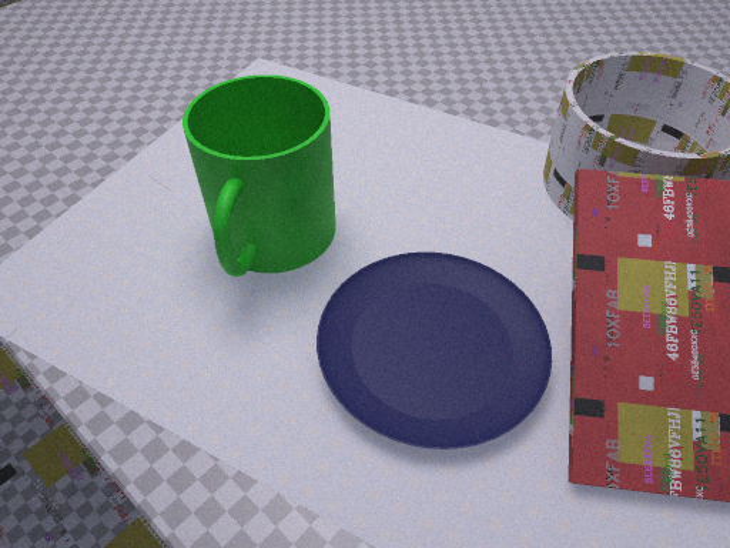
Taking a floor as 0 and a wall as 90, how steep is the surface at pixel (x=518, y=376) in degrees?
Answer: 16 deg
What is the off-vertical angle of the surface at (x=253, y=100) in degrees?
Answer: 0 deg
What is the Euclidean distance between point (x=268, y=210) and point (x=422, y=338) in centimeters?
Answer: 12.5 cm
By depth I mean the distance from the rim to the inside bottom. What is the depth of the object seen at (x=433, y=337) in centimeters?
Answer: 0.8 cm
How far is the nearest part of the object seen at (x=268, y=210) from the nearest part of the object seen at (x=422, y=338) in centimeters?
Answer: 3.5 cm
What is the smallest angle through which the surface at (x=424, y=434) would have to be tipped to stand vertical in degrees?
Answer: 69 deg
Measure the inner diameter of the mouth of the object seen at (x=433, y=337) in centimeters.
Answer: 14.1 cm
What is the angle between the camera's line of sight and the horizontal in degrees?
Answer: 50 deg
